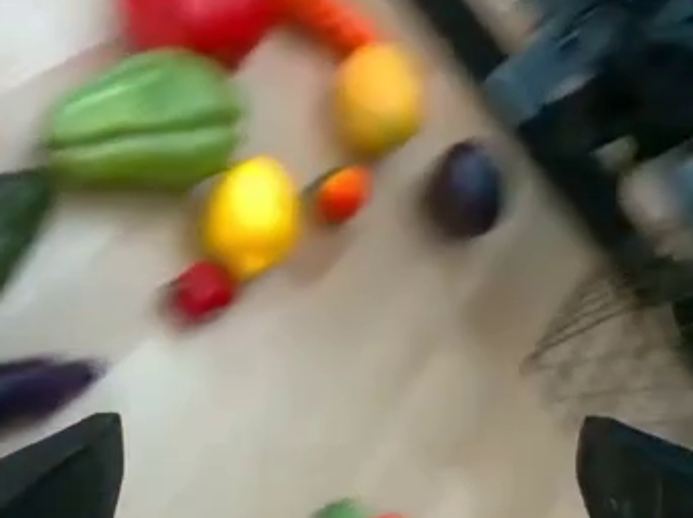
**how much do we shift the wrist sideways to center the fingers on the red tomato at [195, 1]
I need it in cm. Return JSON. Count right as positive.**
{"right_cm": -6.7}

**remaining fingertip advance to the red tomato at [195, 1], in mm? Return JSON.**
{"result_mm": 295}

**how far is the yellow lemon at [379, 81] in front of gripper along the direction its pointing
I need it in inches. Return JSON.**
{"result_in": 14.8}

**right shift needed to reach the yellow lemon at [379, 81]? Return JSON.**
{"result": true}

